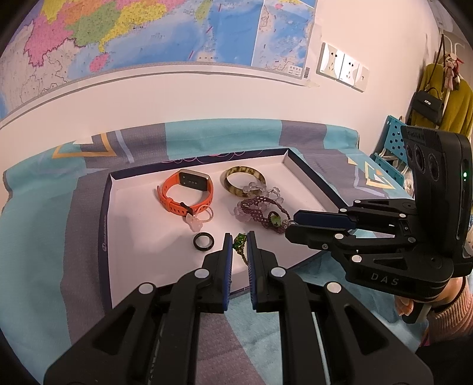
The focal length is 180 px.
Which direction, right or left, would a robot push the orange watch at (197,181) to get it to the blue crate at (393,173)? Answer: right
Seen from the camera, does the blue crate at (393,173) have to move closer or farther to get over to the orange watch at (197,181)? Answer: closer
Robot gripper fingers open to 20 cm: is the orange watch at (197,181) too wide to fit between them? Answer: nope
